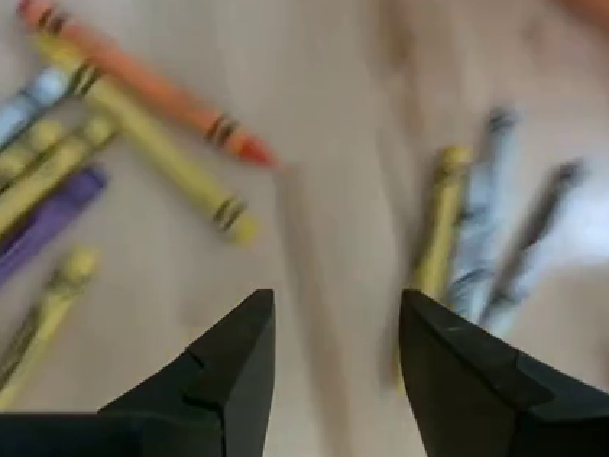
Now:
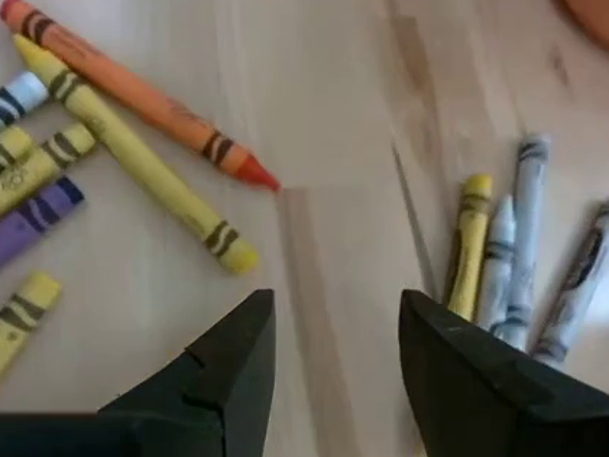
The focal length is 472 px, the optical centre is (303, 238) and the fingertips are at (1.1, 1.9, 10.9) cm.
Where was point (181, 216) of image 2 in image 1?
[191, 194]
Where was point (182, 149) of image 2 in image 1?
[189, 133]
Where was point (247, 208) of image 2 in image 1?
[248, 185]
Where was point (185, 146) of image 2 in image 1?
[192, 130]
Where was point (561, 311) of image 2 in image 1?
[519, 265]
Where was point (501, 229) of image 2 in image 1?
[472, 194]
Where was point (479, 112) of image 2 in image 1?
[457, 84]
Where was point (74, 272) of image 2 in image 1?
[107, 245]
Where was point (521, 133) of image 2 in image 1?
[496, 102]
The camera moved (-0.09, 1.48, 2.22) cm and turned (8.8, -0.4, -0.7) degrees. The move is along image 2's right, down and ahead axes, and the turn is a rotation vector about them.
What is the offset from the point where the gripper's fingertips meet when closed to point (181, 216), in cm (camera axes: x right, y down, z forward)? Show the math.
Match in image 1: (191, 194)
Lens distortion: small
Corrected for the turn = (191, 194) rotated by (-8.8, 0.4, 0.7) degrees = (195, 265)
Parallax in y = 265 - 216 = 49 px
Pixels from centre = 265 - 238 = 27 px
Depth = (focal length * move down - pixels from centre * move ahead) / parallax = (472 * 1.48 - 27 * 2.22) / 49 = (698.56 - 59.94) / 49 = 638.62 / 49 = 13.0 cm
Right of the camera = (x - centre x) * depth / focal length = (181 - 303) * 13.0 / 472 = -3.4 cm
Down from the camera = (y - centre y) * depth / focal length = (216 - 238) * 13.0 / 472 = -0.6 cm
From the fingertips = (right, down, depth) - fingertips = (-3.4, -0.6, 13.0) - (1.1, 1.9, 10.9) = (-4.5, -2.5, 2.1) cm
Between the fingers? no
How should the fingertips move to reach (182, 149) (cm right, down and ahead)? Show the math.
Match in image 1: (189, 133)
Lens distortion: small
Corrected for the turn = (189, 133) rotated by (-8.8, 0.4, 0.7) degrees = (196, 206)
Parallax in y = 206 - 149 = 57 px
Pixels from centre = 206 - 238 = -32 px
Depth = (focal length * move down - pixels from centre * move ahead) / parallax = (472 * 1.48 - (-32) * 2.22) / 57 = (698.56 - (-71.04)) / 57 = 769.6 / 57 = 13.5 cm
Right of the camera = (x - centre x) * depth / focal length = (182 - 303) * 13.5 / 472 = -3.5 cm
Down from the camera = (y - centre y) * depth / focal length = (149 - 238) * 13.5 / 472 = -2.5 cm
From the fingertips = (right, down, depth) - fingertips = (-3.5, -2.5, 13.5) - (1.1, 1.9, 10.9) = (-4.6, -4.4, 2.6) cm
Between the fingers? no
